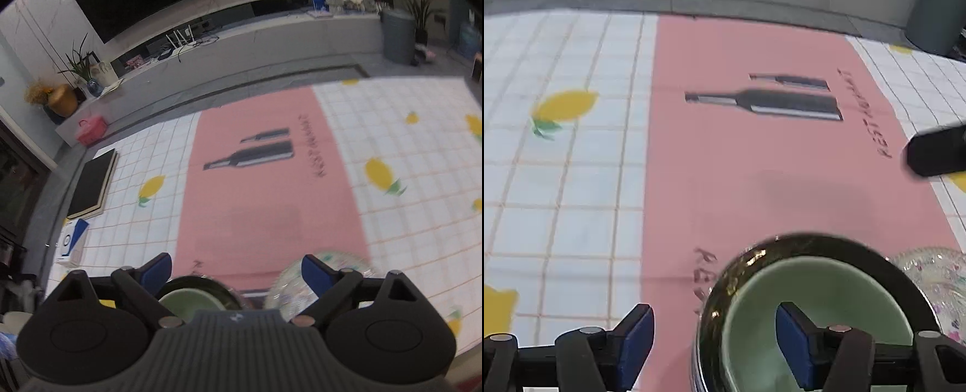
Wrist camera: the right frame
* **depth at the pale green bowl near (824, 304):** 20.0 centimetres
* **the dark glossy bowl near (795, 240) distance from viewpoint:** 20.1 centimetres
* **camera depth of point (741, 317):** 17.5 centimetres
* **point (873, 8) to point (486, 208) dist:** 178.3 centimetres
